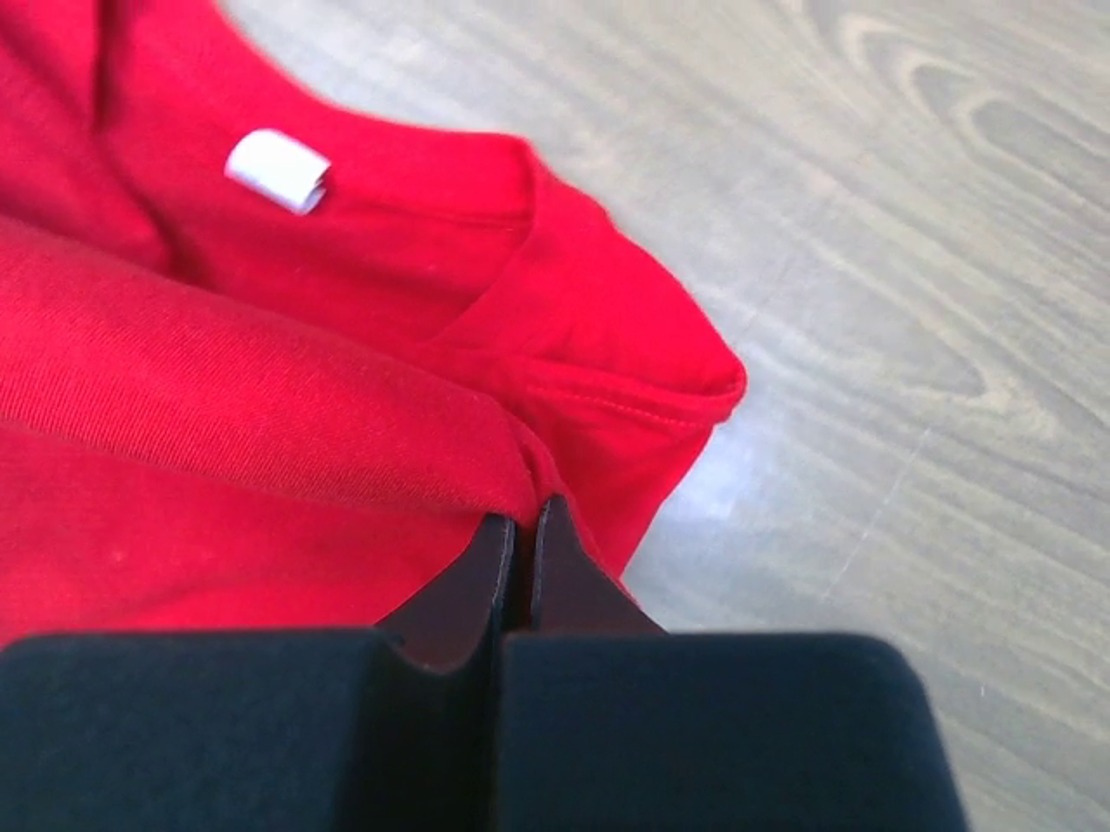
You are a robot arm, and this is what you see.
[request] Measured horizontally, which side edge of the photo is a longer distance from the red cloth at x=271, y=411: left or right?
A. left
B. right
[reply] B.
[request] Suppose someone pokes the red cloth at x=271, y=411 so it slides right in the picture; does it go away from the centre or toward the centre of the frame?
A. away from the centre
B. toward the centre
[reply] B.
